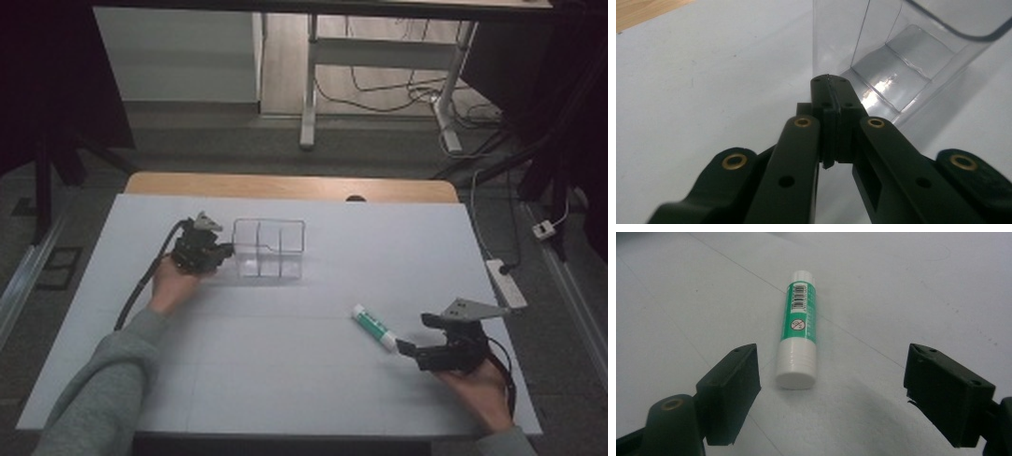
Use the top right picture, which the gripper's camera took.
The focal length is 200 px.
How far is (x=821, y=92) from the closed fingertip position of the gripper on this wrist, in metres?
0.007

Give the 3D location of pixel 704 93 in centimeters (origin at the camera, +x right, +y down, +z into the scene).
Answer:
(-8.3, -1.4, 15.2)

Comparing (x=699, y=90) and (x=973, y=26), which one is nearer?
(x=699, y=90)

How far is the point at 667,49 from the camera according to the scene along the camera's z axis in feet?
0.555

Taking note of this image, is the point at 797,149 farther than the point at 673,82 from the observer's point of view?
No

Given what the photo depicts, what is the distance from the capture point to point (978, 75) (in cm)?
16.0

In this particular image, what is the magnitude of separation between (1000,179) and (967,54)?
0.526ft

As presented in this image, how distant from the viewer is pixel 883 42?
7.09 inches

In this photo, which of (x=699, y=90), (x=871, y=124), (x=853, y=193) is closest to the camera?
(x=871, y=124)

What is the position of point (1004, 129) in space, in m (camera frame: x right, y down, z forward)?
(0.133, 0.012, 0.140)

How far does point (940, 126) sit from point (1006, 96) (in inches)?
2.39

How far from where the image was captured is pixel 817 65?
16.7cm

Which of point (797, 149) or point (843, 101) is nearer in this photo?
point (797, 149)

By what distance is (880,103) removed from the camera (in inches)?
5.93

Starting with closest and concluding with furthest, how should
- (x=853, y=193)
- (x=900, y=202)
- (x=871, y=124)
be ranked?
(x=900, y=202), (x=871, y=124), (x=853, y=193)

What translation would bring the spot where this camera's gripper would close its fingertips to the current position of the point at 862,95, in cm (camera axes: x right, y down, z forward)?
(3.2, -0.8, 4.6)

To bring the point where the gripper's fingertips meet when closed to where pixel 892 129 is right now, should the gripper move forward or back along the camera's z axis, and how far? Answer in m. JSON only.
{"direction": "back", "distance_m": 0.030}

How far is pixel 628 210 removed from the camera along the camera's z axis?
4.61 inches

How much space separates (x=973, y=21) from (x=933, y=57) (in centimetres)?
7.1

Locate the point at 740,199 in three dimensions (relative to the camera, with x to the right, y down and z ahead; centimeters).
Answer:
(-2.0, 2.3, 5.4)

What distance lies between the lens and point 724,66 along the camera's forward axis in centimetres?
16.3

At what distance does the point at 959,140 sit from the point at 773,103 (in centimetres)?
13.2

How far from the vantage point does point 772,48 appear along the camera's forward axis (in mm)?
173

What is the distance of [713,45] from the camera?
0.567 feet

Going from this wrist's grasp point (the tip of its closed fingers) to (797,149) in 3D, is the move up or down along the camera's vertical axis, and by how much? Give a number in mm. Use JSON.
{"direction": "down", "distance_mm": 17}

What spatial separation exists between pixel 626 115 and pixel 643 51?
60 mm

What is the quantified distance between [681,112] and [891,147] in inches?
5.69
